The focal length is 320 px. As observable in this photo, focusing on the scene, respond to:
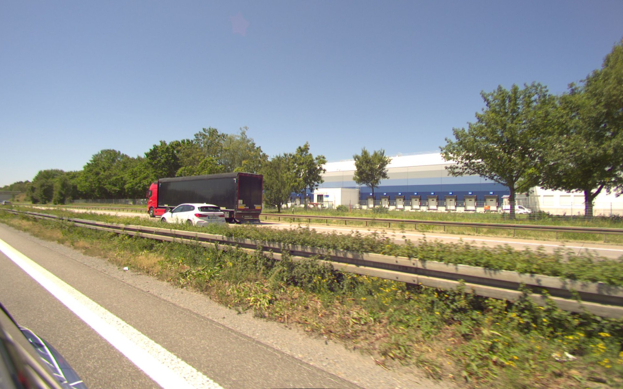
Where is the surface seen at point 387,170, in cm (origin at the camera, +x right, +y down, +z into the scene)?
(1110, -301, 4443)

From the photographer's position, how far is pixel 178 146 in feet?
261

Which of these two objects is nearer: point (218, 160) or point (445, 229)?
point (445, 229)

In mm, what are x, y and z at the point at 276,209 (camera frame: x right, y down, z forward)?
(-2308, 1224, 25211)

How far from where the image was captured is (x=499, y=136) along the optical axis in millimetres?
31074

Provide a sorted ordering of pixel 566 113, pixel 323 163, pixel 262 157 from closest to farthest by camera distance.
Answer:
pixel 566 113, pixel 323 163, pixel 262 157

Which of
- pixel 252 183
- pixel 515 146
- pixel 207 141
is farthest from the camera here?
pixel 207 141

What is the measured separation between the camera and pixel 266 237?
49.2 ft

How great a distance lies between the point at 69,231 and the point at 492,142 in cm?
3430

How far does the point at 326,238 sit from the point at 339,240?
1.93 ft

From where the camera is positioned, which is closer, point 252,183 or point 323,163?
point 252,183

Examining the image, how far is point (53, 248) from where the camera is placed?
1026cm

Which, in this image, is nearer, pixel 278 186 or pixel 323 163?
pixel 278 186

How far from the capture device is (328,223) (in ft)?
101

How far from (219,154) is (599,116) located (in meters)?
66.8

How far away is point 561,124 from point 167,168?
7320 centimetres

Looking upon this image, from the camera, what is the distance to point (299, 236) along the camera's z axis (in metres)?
16.1

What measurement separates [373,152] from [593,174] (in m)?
23.4

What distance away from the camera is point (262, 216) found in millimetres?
13876

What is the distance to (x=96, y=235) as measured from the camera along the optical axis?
11250mm

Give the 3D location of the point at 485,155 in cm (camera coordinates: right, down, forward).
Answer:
(1733, -358, 3136)

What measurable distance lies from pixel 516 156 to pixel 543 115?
4.70 m

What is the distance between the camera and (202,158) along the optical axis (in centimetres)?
6945
